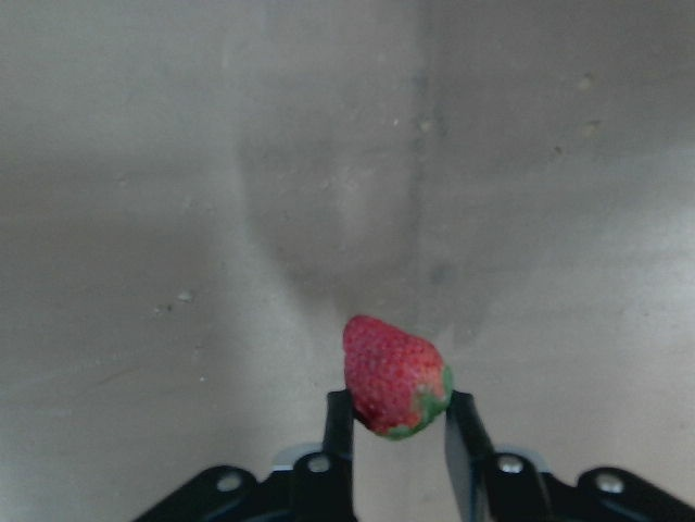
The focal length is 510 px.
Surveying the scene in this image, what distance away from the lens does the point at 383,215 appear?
0.530ft

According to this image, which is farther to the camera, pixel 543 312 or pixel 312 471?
pixel 543 312

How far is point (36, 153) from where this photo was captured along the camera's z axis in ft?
0.454

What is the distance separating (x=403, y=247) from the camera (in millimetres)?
167

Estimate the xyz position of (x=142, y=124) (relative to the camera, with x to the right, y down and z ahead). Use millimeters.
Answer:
(-59, -37, 140)

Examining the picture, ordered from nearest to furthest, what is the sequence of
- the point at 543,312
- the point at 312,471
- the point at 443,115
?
the point at 312,471
the point at 443,115
the point at 543,312

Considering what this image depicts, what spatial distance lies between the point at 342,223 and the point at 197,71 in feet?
0.196

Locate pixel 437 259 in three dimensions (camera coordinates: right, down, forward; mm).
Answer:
(27, 0, 171)

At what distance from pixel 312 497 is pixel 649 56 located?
157 mm

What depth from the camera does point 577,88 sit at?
0.509 ft

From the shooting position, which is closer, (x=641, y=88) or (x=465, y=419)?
(x=465, y=419)

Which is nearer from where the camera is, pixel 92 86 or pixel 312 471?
pixel 312 471

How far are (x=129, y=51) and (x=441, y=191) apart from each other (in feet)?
0.317

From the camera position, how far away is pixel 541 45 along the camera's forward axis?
0.148m

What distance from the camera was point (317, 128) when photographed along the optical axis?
0.148 m

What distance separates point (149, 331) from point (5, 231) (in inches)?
1.96

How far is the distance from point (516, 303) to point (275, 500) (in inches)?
4.59

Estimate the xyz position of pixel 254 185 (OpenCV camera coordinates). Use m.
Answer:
(-0.030, -0.022, 0.151)

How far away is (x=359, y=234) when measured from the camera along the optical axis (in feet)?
0.534

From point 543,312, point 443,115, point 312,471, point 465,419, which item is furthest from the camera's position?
point 543,312

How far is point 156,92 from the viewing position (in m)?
0.137

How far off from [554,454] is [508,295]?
0.085 m

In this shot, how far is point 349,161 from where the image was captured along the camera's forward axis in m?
0.153
